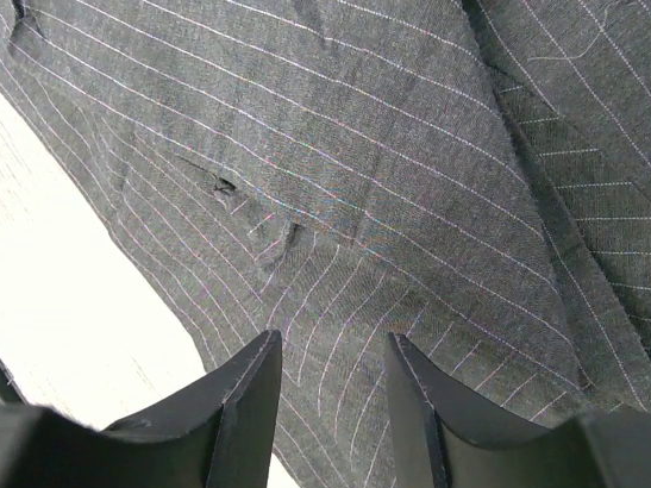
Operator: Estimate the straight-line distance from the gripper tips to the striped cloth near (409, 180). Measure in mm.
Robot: 65 mm
